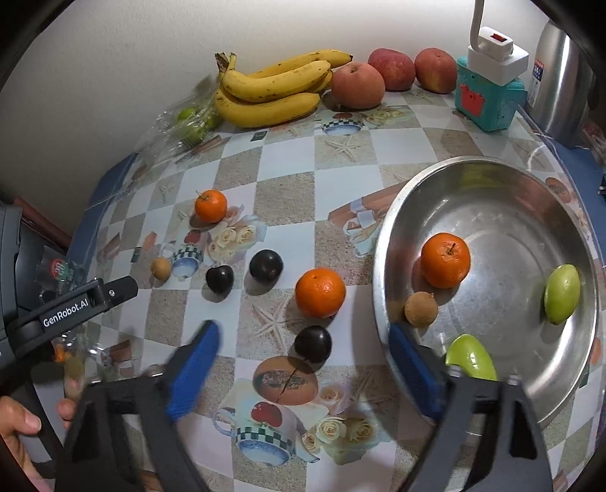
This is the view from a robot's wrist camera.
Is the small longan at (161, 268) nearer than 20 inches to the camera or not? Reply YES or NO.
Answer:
YES
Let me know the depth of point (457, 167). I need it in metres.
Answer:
0.158 metres
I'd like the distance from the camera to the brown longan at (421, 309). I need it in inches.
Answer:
5.3 inches
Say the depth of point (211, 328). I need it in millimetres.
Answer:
99 millimetres
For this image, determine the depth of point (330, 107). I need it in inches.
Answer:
11.0 inches
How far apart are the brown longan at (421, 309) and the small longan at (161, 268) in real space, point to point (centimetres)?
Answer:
24.8 centimetres
